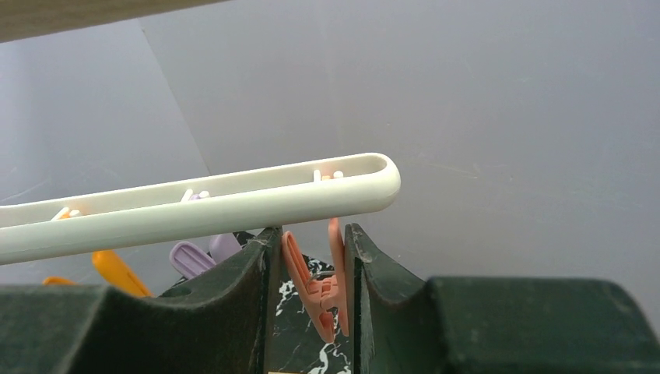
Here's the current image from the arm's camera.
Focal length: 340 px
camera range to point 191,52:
579 mm.
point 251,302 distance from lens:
92 mm.
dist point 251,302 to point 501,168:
386 mm.
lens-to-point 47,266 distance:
568 mm.
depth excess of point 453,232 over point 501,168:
94 mm.
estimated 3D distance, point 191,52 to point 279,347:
533 mm.
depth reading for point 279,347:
587 mm.
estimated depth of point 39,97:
507 mm.
